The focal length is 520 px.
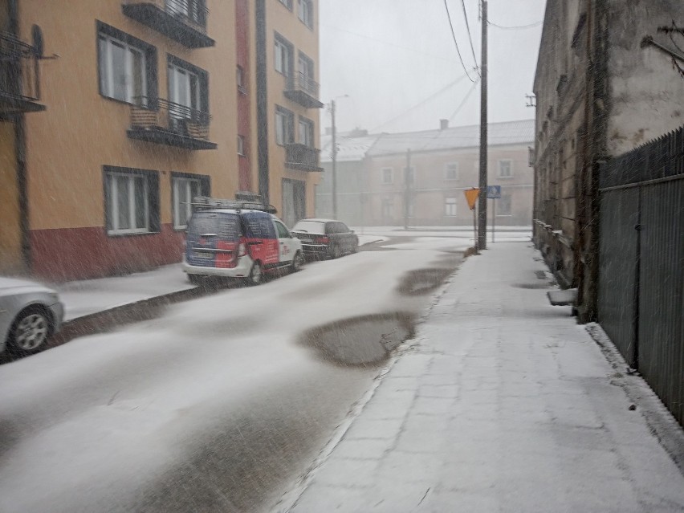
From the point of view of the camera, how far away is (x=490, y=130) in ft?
160

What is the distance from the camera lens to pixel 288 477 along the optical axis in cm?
325

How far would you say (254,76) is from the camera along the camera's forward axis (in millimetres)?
21766

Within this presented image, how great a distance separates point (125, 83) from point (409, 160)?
36.4 meters

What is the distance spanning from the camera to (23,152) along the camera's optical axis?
10898mm

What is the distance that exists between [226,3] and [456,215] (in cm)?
3210

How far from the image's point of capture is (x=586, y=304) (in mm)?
6941

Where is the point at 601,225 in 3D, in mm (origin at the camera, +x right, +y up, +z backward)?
(3262, 383, -6578)

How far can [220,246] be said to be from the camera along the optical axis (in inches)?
437

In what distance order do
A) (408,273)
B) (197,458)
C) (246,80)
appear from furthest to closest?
(246,80)
(408,273)
(197,458)

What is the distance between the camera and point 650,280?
4418mm

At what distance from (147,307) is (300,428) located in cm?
591

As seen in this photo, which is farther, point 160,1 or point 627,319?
point 160,1

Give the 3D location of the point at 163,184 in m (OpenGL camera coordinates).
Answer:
(-5.18, 2.10, -15.19)

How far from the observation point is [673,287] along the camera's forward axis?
12.5ft

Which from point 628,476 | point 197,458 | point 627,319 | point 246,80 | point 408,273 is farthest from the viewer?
point 246,80

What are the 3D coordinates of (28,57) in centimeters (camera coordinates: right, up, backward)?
(-643, 409, -1075)

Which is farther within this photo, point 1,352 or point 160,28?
point 160,28

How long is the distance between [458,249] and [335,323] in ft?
49.5

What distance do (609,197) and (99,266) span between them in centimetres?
1125

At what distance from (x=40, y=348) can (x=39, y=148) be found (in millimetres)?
6649

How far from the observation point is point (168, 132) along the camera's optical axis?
14.2 metres

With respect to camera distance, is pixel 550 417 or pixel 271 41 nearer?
pixel 550 417
